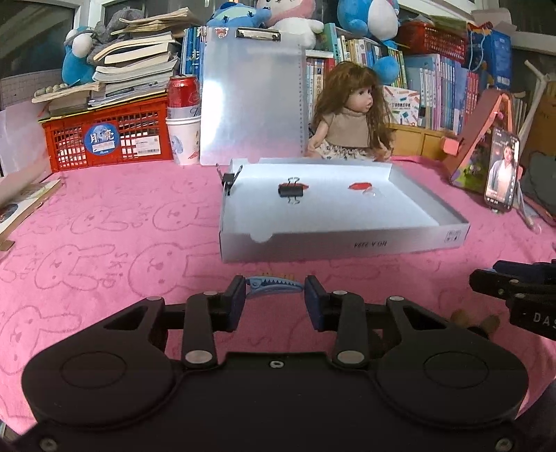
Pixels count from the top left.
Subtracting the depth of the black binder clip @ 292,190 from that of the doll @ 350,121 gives 5 in.
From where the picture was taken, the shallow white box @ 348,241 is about 10 in away.
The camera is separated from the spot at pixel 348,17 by 20 in.
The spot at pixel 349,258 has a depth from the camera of 10 in.
